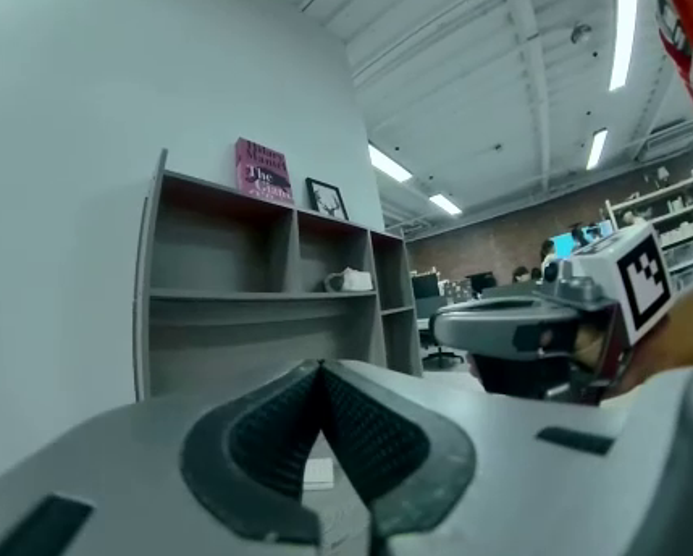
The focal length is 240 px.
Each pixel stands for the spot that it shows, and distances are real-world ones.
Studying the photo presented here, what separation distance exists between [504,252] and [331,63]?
4.912m

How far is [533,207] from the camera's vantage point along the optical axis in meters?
4.387

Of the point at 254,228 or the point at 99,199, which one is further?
the point at 254,228

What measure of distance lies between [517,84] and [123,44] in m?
3.230

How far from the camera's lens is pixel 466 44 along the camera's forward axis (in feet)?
4.708

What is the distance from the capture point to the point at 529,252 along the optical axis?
4398mm

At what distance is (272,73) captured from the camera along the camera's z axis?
0.772 m

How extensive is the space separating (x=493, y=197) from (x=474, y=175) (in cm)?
124.7

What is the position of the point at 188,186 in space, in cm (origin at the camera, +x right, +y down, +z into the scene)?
(-31.4, -17.5, 39.7)

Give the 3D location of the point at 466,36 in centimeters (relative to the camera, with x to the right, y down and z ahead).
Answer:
(109.5, -194.9, 135.8)

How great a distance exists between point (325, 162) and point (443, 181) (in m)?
3.579

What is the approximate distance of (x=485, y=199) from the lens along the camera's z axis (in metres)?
4.600

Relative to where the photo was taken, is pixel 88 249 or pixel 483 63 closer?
pixel 88 249

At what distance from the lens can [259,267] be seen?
2.092 feet

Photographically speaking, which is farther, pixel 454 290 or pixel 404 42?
pixel 454 290

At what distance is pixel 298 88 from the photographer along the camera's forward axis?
88.0cm

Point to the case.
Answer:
[320,472]

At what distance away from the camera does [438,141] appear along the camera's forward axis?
2795 mm
